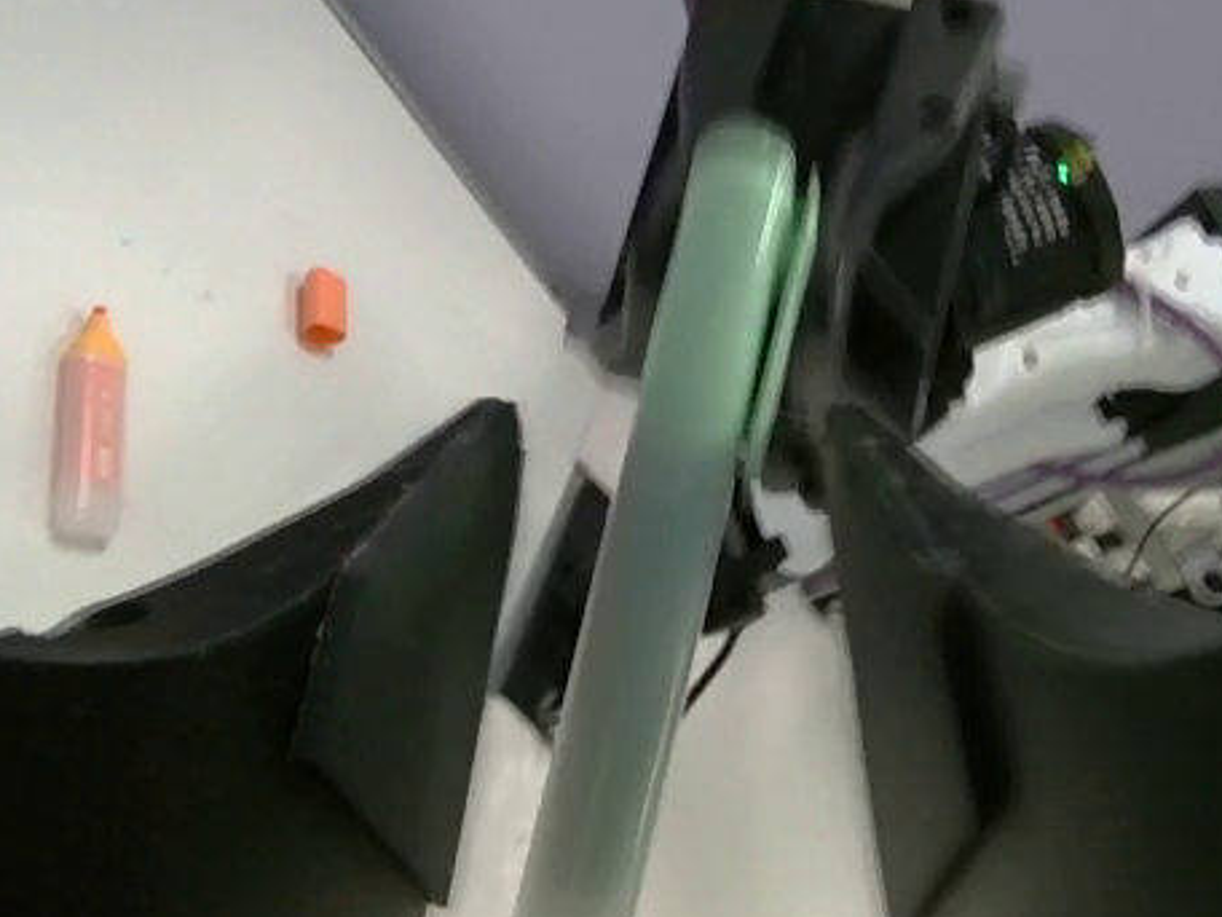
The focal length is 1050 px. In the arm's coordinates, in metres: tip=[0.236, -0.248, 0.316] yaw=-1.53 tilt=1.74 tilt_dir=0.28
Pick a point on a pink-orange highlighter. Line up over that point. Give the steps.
Pink-orange highlighter: at (87, 510)
Going straight down, the gripper lands at: (668, 418)
Gap right in the picture ≈ 0.014 m (as if seen from straight overhead; perspective puts the point's pixel left of the landing spot)
Gap up in the picture ≈ 0.167 m (as if seen from straight overhead; perspective puts the point's pixel below the landing spot)
Picture right, in the arm's axes = (cos(yaw), sin(yaw)) = (cos(-1.53), sin(-1.53)) = (0.041, -0.999)
Picture up, in the arm's axes = (-sin(yaw), cos(yaw)) = (0.999, 0.041)
Move = gap right × picture right + gap up × picture up = 0.014 × (0.041, -0.999) + 0.167 × (0.999, 0.041) = (0.167, -0.007) m
New position = tip + move = (0.236, -0.248) + (0.167, -0.007) = (0.403, -0.255) m
Distance to move = √(0.167² + (-0.007)²) = 0.167 m
Lined up before the move (within 0.02 m)? 0.167 ≥ 0.02, so no
